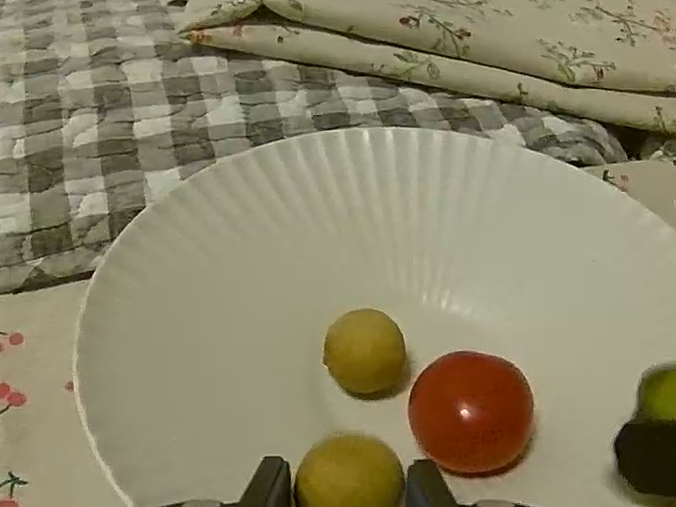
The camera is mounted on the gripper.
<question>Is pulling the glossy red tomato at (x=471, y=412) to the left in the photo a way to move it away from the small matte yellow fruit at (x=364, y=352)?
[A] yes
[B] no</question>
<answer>B</answer>
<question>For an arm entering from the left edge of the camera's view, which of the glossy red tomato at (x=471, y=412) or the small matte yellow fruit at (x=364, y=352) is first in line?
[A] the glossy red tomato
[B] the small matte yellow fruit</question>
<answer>B</answer>
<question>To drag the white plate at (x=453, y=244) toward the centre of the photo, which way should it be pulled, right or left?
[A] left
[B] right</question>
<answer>A</answer>
